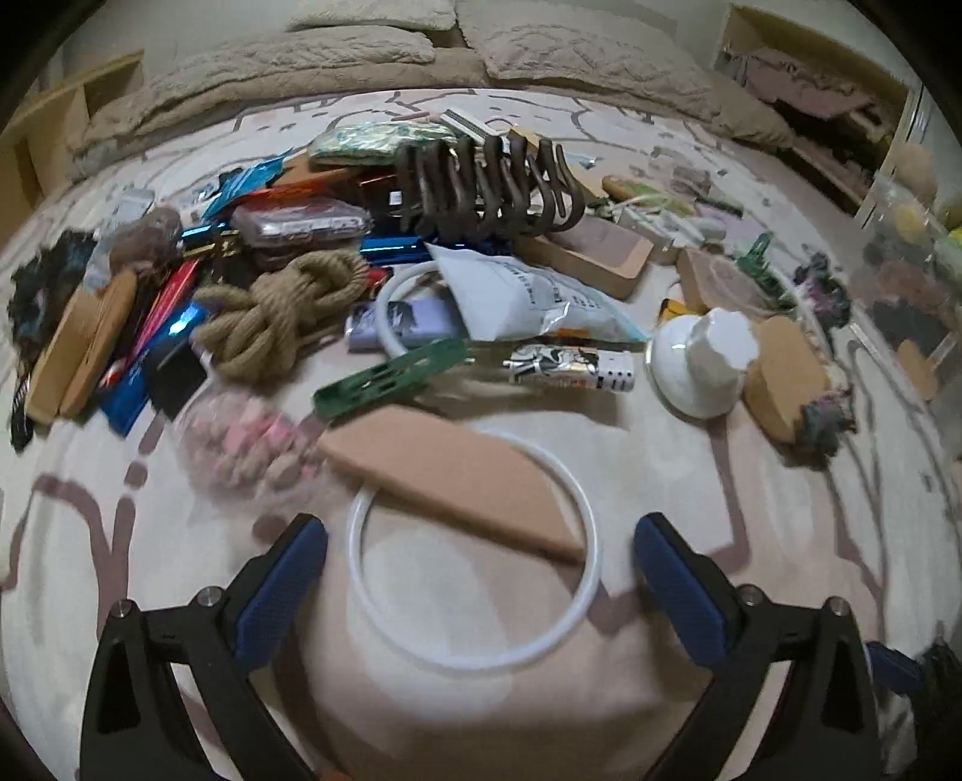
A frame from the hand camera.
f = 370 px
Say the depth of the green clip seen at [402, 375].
11.5 centimeters
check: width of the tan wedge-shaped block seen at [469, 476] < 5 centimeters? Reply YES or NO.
YES
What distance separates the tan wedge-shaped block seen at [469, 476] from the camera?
10.8 centimeters
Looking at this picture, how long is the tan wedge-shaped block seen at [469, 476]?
7.4 centimeters
